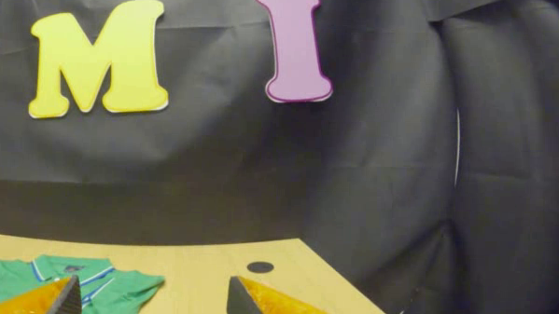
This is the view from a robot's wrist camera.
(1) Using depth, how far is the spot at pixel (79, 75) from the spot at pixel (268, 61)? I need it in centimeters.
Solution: 42.7
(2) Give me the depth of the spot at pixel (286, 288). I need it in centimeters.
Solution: 49.2
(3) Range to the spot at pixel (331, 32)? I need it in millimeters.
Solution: 662
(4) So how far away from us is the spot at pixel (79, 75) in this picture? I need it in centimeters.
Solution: 53.6
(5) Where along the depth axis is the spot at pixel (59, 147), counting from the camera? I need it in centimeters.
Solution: 51.9
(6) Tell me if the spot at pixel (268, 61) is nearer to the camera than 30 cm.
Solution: No.
